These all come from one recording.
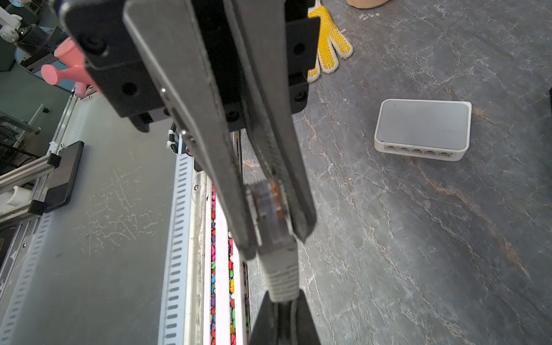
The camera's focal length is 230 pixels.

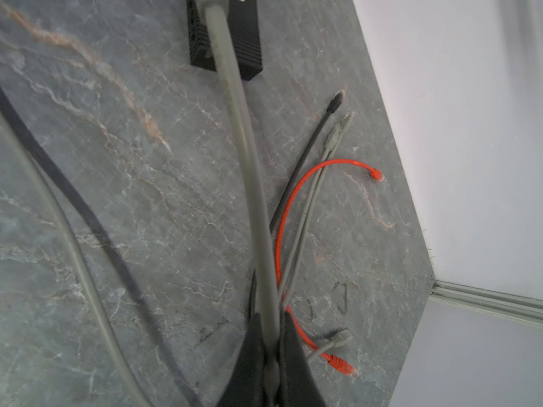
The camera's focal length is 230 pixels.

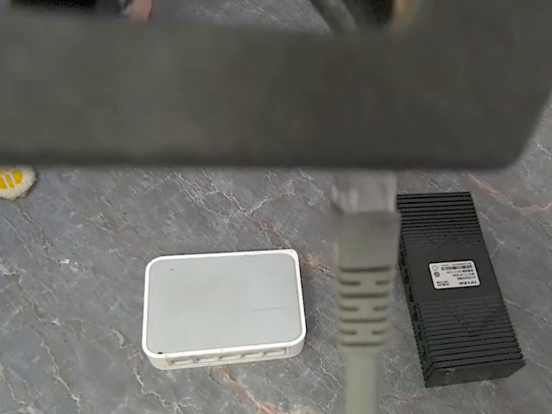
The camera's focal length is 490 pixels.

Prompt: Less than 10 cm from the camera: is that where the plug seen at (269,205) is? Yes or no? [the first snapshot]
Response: yes

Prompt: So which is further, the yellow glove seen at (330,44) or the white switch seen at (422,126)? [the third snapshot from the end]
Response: the yellow glove

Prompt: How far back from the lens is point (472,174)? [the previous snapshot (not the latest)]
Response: 43.3 cm

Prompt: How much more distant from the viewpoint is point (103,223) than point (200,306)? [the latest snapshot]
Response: 6.3 cm

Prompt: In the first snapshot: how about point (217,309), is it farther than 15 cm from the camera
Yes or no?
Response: yes

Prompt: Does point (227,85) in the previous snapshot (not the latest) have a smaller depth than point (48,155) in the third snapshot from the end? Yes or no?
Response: yes

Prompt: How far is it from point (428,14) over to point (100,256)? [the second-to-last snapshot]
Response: 52.8 cm

